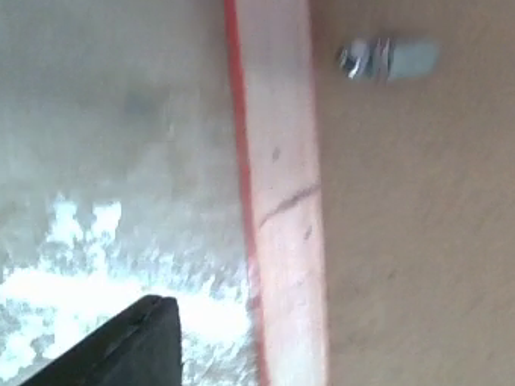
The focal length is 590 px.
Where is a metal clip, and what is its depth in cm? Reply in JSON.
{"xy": [383, 59], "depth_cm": 14.4}
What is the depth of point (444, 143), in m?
0.15
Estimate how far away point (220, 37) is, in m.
0.14
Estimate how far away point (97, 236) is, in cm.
13.9
